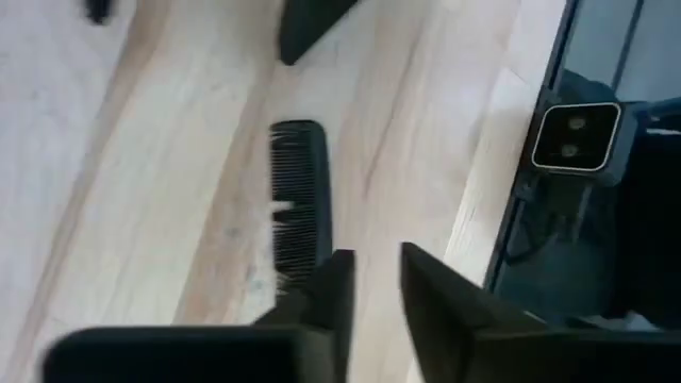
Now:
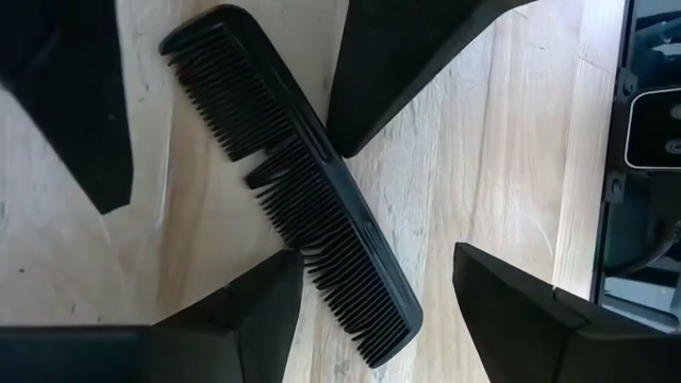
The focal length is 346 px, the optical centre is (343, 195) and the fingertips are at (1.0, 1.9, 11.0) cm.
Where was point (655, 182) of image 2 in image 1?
[555, 181]
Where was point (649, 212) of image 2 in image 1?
[545, 206]
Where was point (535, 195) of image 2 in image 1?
[441, 164]
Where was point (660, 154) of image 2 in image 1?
[558, 157]
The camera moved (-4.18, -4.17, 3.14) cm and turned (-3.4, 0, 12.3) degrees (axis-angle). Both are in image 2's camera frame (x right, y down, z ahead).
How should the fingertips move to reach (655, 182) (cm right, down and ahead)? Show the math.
In image 1: (555, 181)
Lens distortion: small
Without the rotation = (555, 181) rotated by (3.4, 0, -12.3) degrees = (547, 115)
Parallax in x = 547 − 655 = -108 px
Pixels from centre = 547 − 343 = 204 px
Depth = (focal length × move right − pixels from centre × move ahead) ÷ parallax = (346 × (-4.18) − 204 × 3.14) ÷ (-108) = (-1446.28 − 640.56) ÷ (-108) = -2086.84 ÷ (-108) = 19.3 cm
Right of the camera ≈ 17.7 cm
Down from the camera ≈ -0.7 cm
Offset = (right, down, depth) − fingertips = (17.7, -0.7, 19.3) − (1.0, 1.9, 11.0) = (16.7, -2.6, 8.3) cm
Is that point where the fingertips would close? no
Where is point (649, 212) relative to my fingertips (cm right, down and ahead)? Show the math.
In image 1: (545, 206)
Lens distortion: small
Without the rotation = (545, 206) rotated by (3.4, 0, -12.3) degrees = (541, 142)
Parallax in x = 541 − 649 = -108 px
Pixels from centre = 541 − 343 = 198 px
Depth = (focal length × move right − pixels from centre × move ahead) ÷ parallax = (346 × (-4.18) − 198 × 3.14) ÷ (-108) = (-1446.28 − 621.72) ÷ (-108) = -2068 ÷ (-108) = 19.1 cm
Right of the camera ≈ 17.2 cm
Down from the camera ≈ 1.0 cm
Offset = (right, down, depth) − fingertips = (17.2, 1.0, 19.1) − (1.0, 1.9, 11.0) = (16.2, -0.9, 8.1) cm
Is that point where the fingertips would close? no
